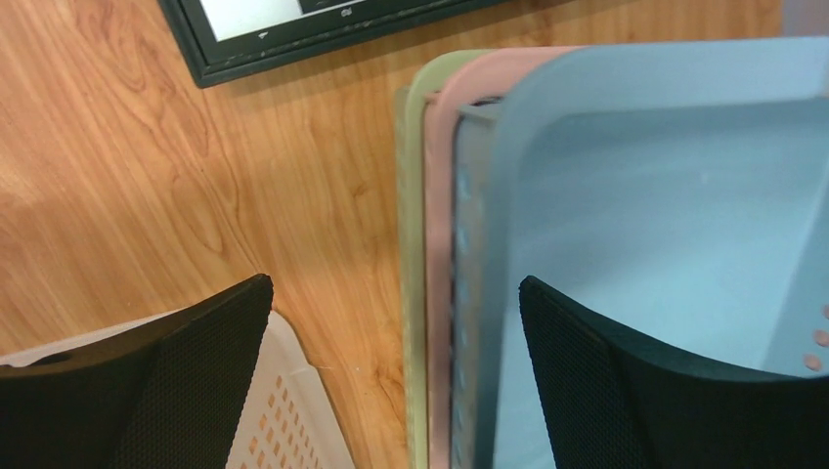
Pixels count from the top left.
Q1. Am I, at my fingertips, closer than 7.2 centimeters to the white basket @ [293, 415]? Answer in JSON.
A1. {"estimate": false}

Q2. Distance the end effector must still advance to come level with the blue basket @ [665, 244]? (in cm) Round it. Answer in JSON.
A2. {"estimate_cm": 3}

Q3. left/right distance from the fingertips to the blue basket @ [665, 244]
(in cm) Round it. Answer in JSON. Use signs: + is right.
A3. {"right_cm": 12}

